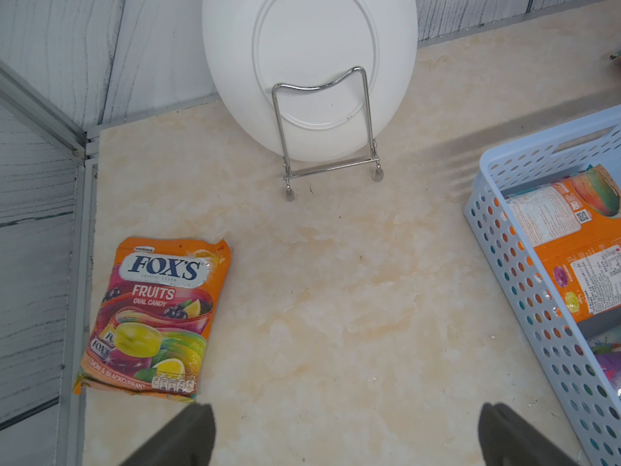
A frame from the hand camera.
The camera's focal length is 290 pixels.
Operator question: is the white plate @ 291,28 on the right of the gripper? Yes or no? no
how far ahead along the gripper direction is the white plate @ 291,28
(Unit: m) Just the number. 0.229
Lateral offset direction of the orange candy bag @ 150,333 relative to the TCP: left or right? left
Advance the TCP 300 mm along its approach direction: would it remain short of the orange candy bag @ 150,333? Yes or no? no
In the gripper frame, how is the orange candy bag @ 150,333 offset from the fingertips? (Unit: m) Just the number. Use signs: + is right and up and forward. (-0.186, -0.114, 0.159)
